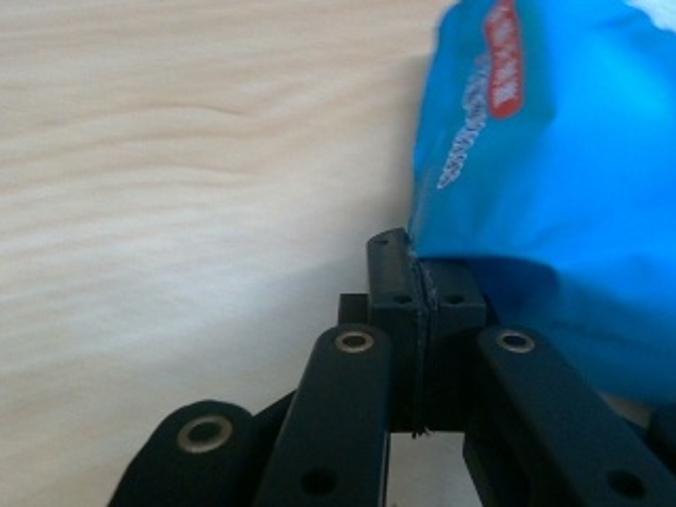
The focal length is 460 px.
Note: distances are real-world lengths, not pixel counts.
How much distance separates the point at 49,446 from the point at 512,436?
0.377 feet

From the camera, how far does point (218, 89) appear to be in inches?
6.70

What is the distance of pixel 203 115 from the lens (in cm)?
16.5

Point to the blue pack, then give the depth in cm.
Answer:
(596, 191), 8.6 cm

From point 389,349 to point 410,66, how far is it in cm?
13.8

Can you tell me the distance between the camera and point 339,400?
0.060 metres

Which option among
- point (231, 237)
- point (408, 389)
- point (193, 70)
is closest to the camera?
point (408, 389)

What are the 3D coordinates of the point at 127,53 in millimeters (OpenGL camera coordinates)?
(-79, 76, -178)

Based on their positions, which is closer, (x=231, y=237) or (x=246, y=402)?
(x=246, y=402)

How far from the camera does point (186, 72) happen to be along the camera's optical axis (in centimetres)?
17.4

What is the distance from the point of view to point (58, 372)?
0.127 m

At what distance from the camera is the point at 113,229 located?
0.145m

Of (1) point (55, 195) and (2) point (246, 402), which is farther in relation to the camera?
(1) point (55, 195)

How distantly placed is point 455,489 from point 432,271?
0.062 meters

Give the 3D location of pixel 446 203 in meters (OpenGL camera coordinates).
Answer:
(0.023, 0.011, -0.097)

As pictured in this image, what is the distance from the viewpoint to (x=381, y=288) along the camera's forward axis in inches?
3.34

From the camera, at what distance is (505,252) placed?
8.6 cm
